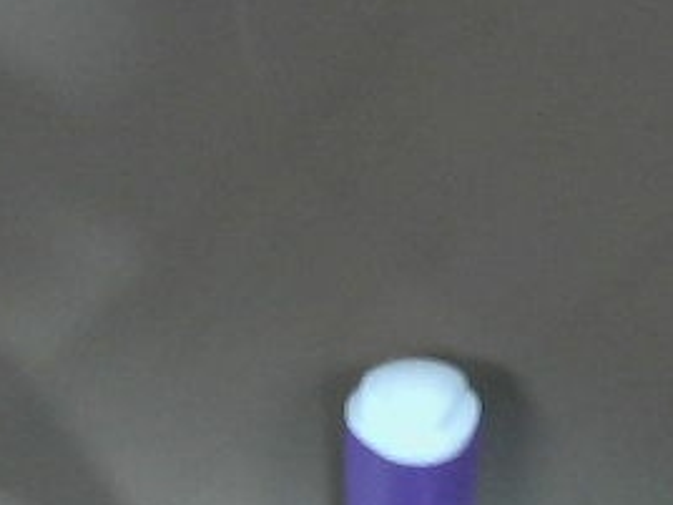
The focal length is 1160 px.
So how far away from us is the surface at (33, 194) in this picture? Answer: approximately 12.8 centimetres
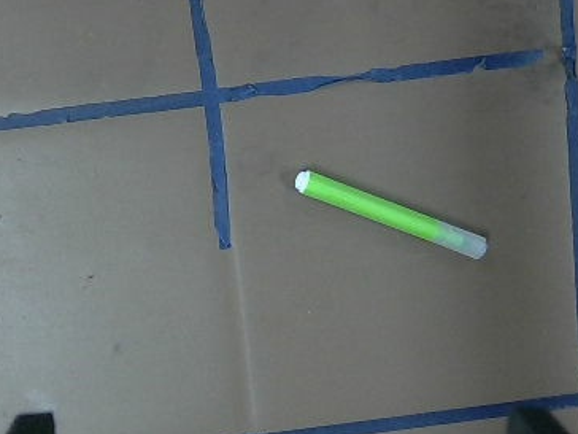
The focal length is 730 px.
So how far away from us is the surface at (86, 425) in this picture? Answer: approximately 50.6 centimetres
